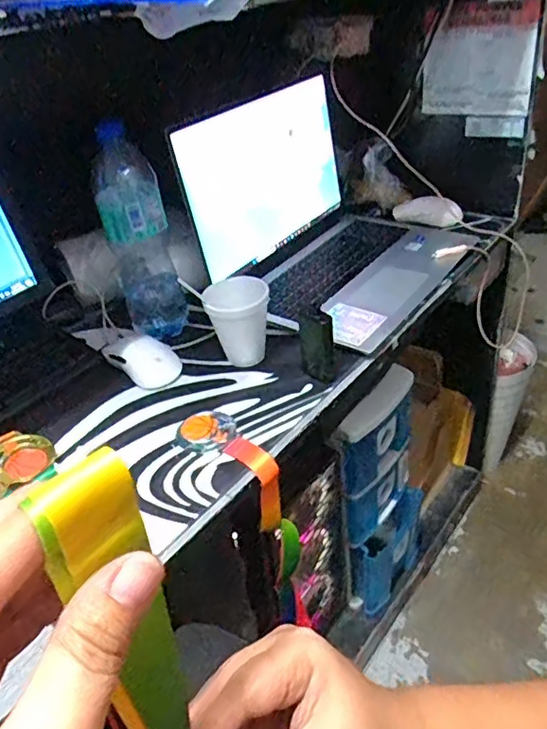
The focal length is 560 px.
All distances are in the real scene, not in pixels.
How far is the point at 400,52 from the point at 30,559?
104.5cm

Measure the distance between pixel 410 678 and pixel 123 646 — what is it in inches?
40.38

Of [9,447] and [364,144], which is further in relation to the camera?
[364,144]

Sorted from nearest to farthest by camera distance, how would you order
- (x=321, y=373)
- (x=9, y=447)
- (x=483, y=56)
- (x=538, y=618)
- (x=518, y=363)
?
(x=9, y=447)
(x=321, y=373)
(x=483, y=56)
(x=538, y=618)
(x=518, y=363)

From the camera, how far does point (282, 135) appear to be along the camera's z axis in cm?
89.9

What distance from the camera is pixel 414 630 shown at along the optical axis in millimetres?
1070

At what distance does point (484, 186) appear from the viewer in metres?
1.04

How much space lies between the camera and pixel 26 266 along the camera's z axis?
2.284 feet

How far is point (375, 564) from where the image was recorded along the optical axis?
100.7 cm

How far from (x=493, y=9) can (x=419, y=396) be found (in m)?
0.70

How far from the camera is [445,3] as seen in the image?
90.6cm

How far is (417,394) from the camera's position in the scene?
119.0 cm

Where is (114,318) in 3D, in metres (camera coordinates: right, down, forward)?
(-0.222, -0.064, 0.789)

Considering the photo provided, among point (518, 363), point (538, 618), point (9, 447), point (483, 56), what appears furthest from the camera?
point (518, 363)

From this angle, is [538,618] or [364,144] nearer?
[364,144]

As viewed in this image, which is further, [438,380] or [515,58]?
[438,380]

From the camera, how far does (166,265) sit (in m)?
0.76

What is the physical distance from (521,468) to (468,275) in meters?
0.70

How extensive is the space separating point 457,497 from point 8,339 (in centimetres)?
93.3

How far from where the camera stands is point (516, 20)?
862mm

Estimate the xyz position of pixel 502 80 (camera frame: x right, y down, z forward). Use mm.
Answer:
(358, -443, 881)

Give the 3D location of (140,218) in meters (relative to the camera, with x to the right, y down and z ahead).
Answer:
(-0.158, -0.174, 0.671)

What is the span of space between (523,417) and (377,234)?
2.777 ft
